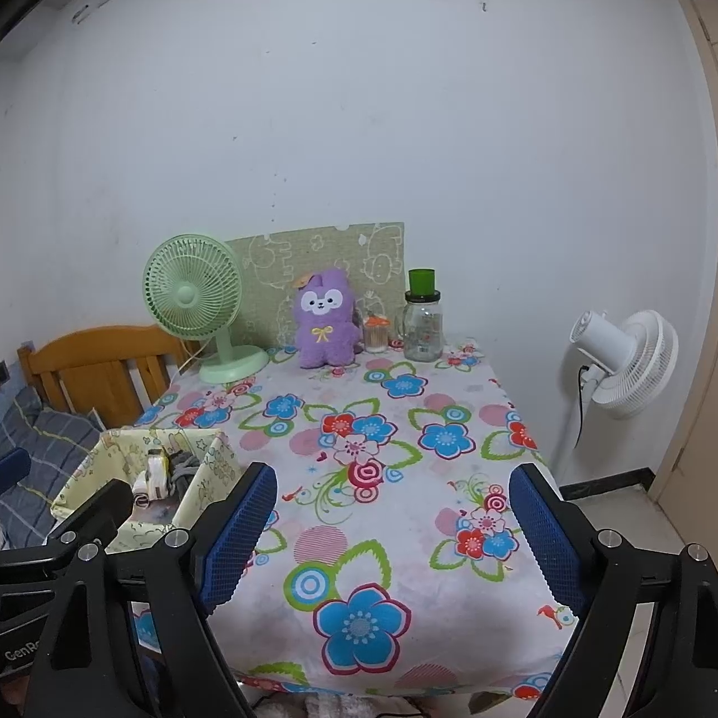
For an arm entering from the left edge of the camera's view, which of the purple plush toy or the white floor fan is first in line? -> the purple plush toy
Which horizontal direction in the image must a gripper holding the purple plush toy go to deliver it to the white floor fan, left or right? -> right
